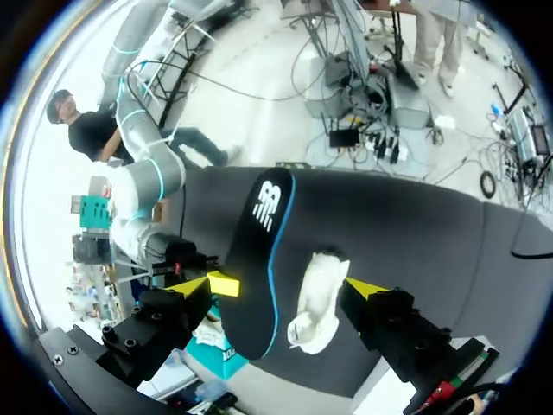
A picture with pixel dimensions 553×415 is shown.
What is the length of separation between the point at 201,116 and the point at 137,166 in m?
2.16

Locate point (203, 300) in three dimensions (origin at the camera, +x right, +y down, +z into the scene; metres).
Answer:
(-0.044, 0.053, 0.094)

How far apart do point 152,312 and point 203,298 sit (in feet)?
0.13

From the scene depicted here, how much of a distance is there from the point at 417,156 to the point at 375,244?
88.1cm

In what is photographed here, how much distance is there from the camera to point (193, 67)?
2433 mm

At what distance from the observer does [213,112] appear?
1869 mm

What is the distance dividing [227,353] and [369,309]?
0.50 m

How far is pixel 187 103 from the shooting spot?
2.23m

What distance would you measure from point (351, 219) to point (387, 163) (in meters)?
0.76

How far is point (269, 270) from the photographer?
189 millimetres

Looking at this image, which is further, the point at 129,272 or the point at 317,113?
the point at 129,272

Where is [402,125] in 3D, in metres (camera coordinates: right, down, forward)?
(0.773, -0.533, 0.842)

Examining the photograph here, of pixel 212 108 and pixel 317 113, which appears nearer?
pixel 317 113

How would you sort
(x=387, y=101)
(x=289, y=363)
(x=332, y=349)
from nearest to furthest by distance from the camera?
1. (x=332, y=349)
2. (x=289, y=363)
3. (x=387, y=101)

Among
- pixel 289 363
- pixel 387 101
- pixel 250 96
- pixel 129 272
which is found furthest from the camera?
pixel 129 272

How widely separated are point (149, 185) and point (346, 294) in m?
0.38

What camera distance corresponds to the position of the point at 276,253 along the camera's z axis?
0.50 metres

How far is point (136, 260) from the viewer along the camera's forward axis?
256 mm

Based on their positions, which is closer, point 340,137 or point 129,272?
point 340,137

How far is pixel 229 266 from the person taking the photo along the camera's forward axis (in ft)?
0.70

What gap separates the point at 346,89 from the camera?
837mm

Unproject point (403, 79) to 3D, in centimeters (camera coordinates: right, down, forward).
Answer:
(73.8, -77.4, 66.1)

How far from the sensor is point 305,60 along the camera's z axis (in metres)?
1.36
